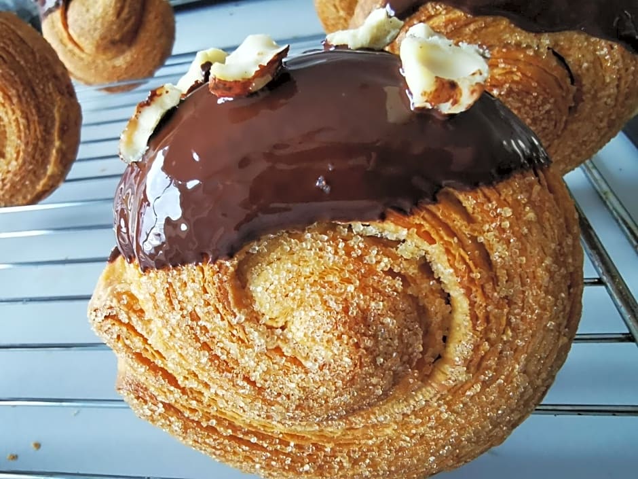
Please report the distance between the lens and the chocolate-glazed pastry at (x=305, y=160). 20.7cm.
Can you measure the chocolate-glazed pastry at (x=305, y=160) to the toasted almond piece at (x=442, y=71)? 3.3cm.
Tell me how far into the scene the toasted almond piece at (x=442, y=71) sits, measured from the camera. 20.6cm.
